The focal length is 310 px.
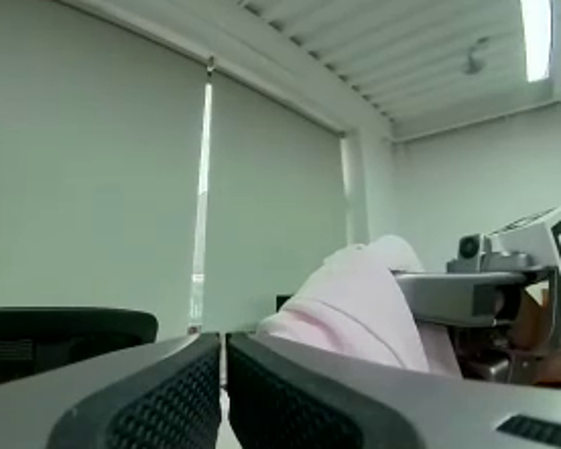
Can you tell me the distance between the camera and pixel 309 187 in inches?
104.99

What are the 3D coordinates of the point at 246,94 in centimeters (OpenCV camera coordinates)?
(-23.1, -97.3, 215.7)

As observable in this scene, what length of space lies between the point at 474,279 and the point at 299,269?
230.6 centimetres

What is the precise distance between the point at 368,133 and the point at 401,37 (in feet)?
4.00

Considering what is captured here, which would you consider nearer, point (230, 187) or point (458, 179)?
point (230, 187)

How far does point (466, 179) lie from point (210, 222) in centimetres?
298.1

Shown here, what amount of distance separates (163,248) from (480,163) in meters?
3.43

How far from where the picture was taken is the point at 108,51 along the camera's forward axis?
1.33 meters

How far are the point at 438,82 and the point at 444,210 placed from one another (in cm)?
142.0

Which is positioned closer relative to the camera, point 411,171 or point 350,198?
point 350,198

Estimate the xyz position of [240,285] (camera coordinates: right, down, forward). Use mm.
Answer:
(-250, 400, 1988)

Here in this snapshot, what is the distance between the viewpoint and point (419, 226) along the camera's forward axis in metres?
3.60

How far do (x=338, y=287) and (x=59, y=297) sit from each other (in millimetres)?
1448

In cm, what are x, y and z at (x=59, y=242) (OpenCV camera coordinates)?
(-98.4, 10.8, 117.0)

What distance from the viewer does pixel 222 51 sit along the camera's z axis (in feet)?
5.98

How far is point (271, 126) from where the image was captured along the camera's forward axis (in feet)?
7.65

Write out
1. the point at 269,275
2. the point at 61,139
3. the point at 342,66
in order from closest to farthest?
1. the point at 61,139
2. the point at 269,275
3. the point at 342,66

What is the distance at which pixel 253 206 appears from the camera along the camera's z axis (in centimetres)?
211.6

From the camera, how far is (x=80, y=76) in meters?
1.22

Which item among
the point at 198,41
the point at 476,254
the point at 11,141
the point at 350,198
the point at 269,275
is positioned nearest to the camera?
the point at 476,254

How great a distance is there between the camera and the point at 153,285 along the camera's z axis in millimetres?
1535

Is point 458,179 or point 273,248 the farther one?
point 458,179

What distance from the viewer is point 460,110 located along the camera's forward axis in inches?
128.75
